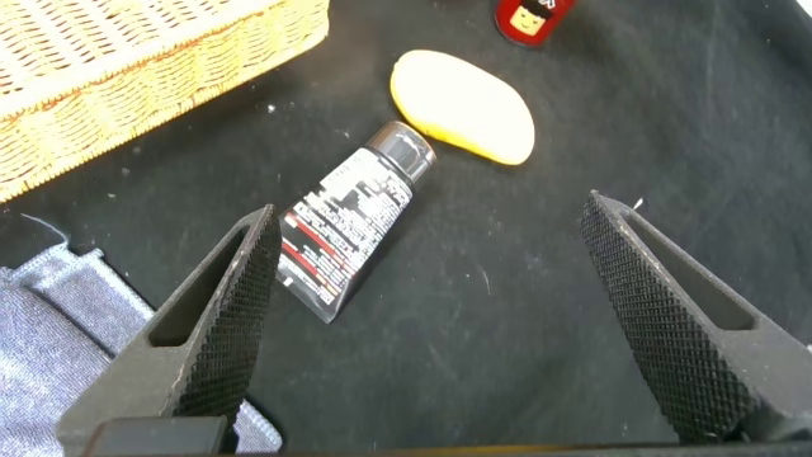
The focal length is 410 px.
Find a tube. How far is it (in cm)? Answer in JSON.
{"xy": [349, 230], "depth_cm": 26.0}
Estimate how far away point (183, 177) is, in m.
0.265
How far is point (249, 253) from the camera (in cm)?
9.5
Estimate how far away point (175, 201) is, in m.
0.259
